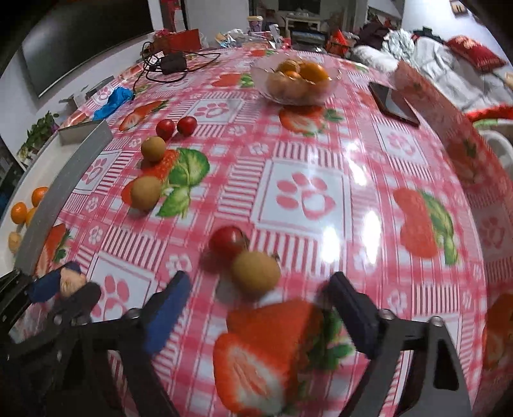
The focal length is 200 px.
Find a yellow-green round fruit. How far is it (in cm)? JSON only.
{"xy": [255, 271], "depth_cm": 9.8}
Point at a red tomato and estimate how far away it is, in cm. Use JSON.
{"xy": [188, 125], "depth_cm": 18.5}
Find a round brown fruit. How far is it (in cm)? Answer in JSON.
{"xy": [145, 193], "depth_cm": 13.3}
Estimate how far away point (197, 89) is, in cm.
26.8
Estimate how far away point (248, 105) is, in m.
0.23
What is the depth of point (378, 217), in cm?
13.9
